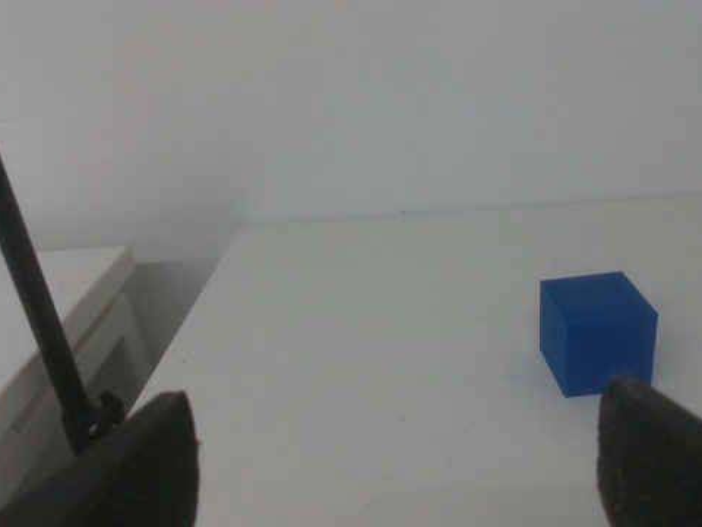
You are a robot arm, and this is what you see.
Operator: Depth to the thin dark rod at (3, 233), please. Reply in plain English.
Robot: The range from the camera to the thin dark rod at (3, 233) is 43.9cm.
Operator: How far does the camera sit from the white cabinet at (2, 344)? Reply in plain English.
Robot: The white cabinet at (2, 344) lies at roughly 51.0cm from the camera.
Operator: In this picture, how far from the camera is point (674, 122)? Reply in plain English.
Robot: Relative to the camera, point (674, 122) sits at a depth of 57.9cm.
